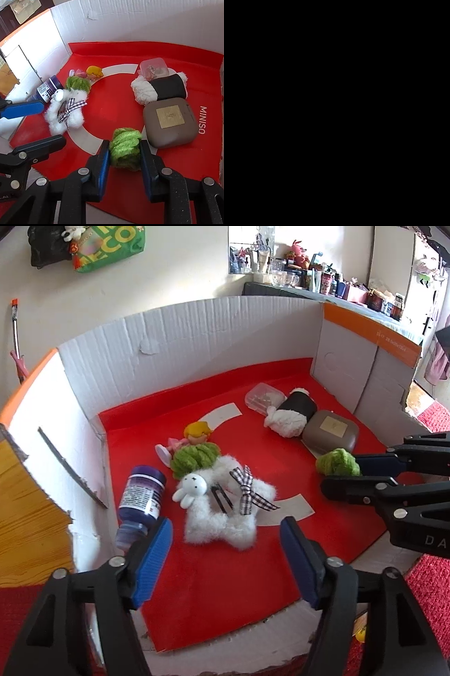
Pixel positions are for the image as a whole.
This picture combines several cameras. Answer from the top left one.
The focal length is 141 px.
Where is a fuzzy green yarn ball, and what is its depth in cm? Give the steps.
Location: (125, 151)
Endpoints: (108, 148), (139, 149)
Span in pixels = sqrt((139 - 108)^2 + (149 - 148)^2) = 31 px
Actual span ≈ 2.3 cm
Distance = focal length * actual span / span in pixels = 141 * 2.3 / 31 = 10.5 cm
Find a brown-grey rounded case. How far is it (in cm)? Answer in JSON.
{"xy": [170, 123], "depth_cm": 11.7}
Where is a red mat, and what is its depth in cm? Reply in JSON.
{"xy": [116, 109], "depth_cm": 16.1}
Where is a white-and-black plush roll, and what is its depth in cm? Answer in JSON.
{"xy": [161, 88], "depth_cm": 14.3}
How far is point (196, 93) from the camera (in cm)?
15.2
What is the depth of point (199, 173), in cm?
10.2
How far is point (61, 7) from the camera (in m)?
0.167
